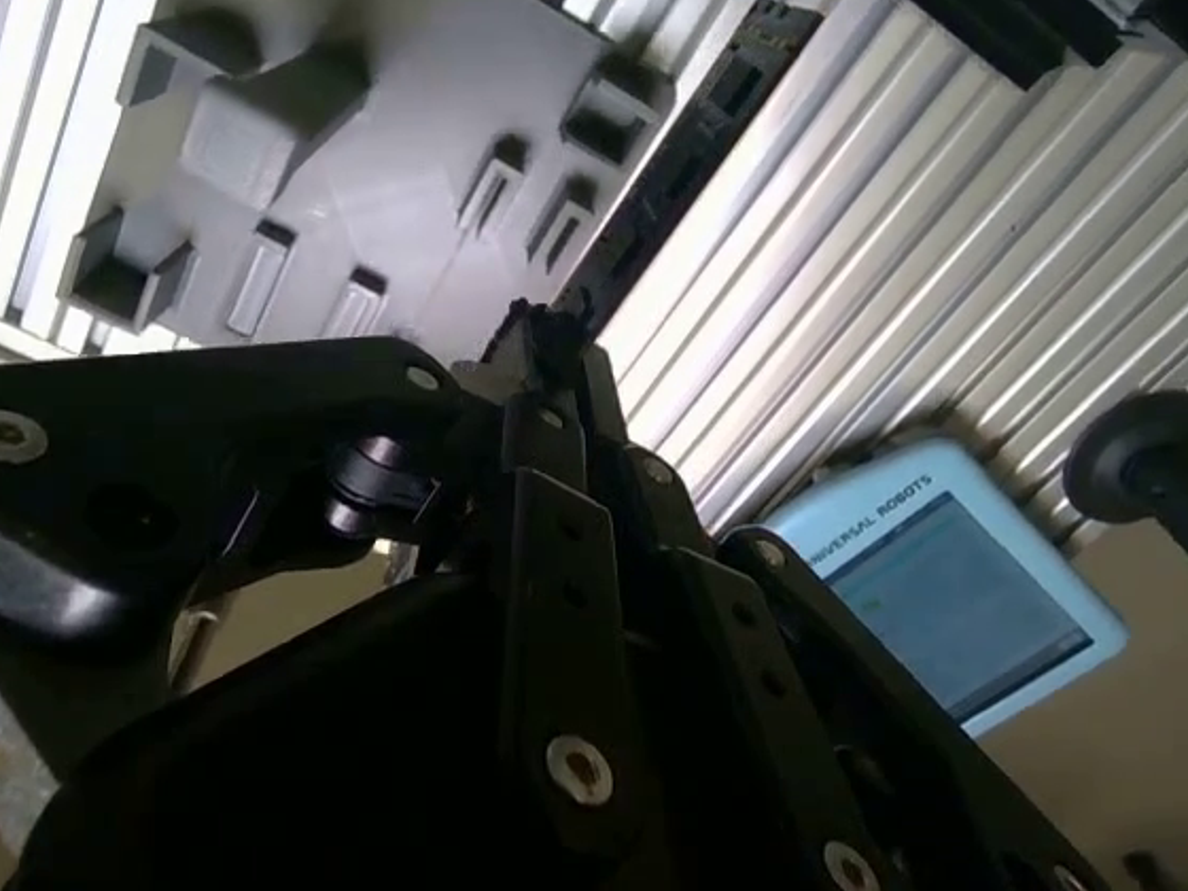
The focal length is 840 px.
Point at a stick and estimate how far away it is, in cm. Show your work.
Position in the image: (688, 151)
Edges: (587, 294), (791, 8)
Apparent span = √((791 - 587)² + (294 - 8)²) = 351 px
Real span ≈ 5.8 cm
Depth = focal length × real span / apparent span = 840 × 5.8 / 351 = 13.9 cm
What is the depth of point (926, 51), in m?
0.352
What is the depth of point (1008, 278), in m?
0.402
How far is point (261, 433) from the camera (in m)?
0.088
